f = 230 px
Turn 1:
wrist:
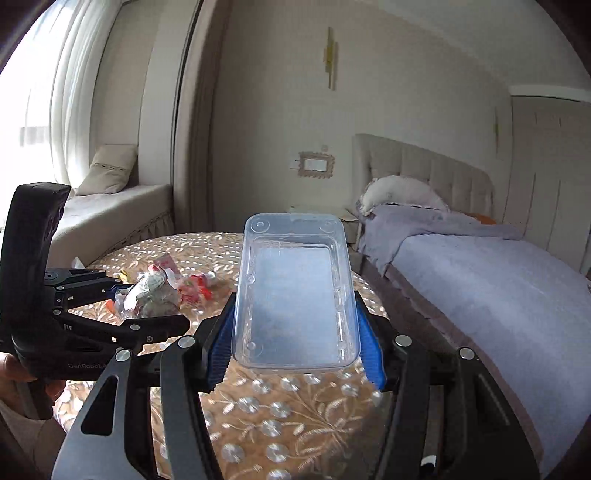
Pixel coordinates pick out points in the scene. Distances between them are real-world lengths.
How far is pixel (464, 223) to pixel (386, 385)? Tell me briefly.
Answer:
71.9in or so.
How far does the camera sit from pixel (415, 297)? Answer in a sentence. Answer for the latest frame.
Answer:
It's roughly 36.7in from the lens.
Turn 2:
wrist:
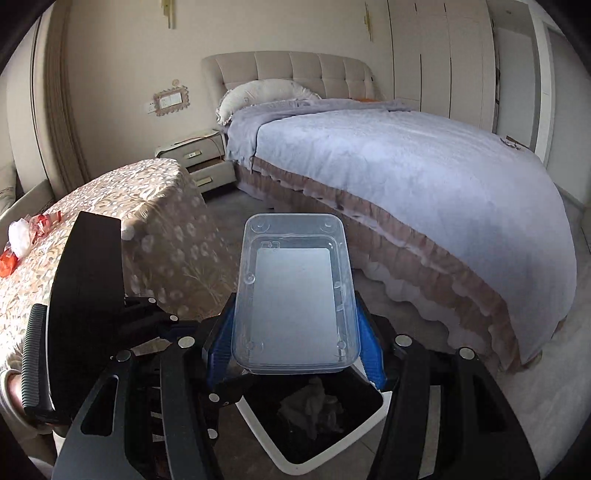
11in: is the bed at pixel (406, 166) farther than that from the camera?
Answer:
Yes.
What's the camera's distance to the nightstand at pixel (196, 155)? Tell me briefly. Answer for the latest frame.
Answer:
About 51.5in.
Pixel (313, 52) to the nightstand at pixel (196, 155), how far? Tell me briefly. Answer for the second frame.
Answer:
Roughly 62.0in.
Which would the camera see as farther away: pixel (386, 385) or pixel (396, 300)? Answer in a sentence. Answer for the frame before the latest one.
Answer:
Pixel (396, 300) sits farther back.
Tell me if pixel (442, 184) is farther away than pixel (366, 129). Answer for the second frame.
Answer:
No.
